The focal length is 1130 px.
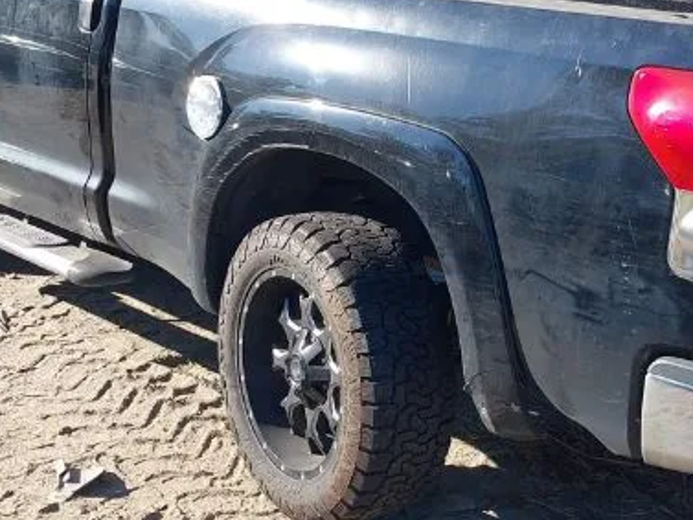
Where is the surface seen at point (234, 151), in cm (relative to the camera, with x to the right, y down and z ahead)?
(-32, -31, 322)

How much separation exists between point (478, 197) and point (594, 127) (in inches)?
13.7

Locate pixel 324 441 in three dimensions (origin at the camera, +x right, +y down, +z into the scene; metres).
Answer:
(-0.06, 0.52, 3.31)

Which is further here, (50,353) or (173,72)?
(50,353)

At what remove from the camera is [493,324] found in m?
2.71

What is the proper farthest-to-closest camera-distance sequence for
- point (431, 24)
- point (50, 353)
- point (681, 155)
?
1. point (50, 353)
2. point (431, 24)
3. point (681, 155)

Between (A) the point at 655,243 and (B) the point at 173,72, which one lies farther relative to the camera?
(B) the point at 173,72

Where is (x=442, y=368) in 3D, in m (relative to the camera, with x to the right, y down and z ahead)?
(0.26, 0.29, 3.02)

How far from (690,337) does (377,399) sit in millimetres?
873

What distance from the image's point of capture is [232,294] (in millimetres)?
3354

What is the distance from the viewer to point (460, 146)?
105 inches

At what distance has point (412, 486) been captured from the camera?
3.08 metres

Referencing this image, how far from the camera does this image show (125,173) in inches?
147

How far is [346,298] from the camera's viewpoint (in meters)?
2.96

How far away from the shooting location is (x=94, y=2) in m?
3.65

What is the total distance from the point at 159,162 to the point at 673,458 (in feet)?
6.04

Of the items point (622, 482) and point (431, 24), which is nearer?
point (431, 24)

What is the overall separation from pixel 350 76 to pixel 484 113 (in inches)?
17.4

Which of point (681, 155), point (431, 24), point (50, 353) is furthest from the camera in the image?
point (50, 353)

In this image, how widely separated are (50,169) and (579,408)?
223 centimetres

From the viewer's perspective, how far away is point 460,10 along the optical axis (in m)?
2.72

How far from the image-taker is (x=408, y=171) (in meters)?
2.78

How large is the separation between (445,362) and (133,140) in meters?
1.30
